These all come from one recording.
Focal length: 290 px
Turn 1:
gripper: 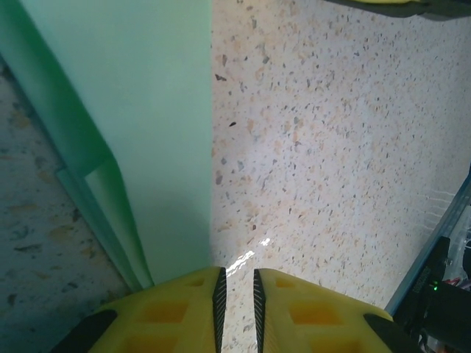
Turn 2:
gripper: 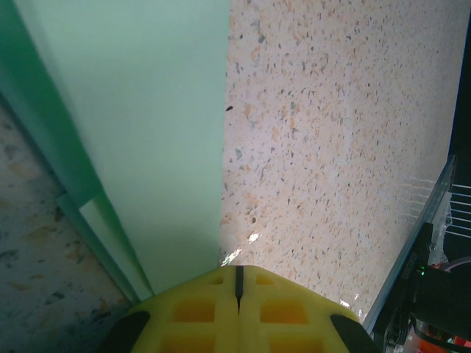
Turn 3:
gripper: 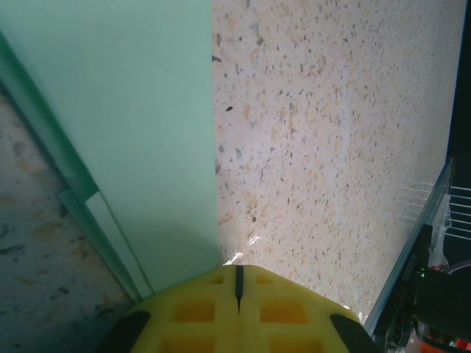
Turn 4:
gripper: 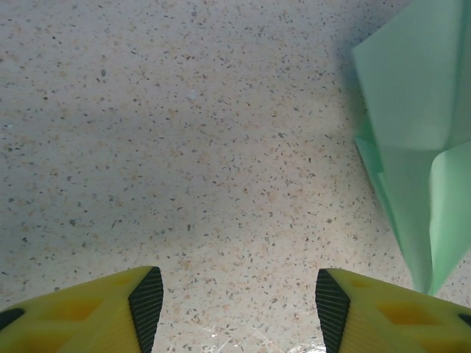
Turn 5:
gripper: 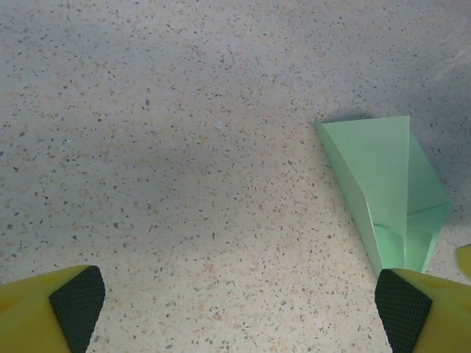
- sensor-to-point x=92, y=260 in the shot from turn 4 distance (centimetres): 17.9
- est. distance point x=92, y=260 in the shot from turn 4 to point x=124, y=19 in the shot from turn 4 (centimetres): 17.4
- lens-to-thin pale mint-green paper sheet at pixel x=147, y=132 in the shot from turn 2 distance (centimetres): 6.2
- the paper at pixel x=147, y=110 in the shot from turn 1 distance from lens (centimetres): 7.0
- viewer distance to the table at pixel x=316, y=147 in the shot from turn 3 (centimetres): 12.8
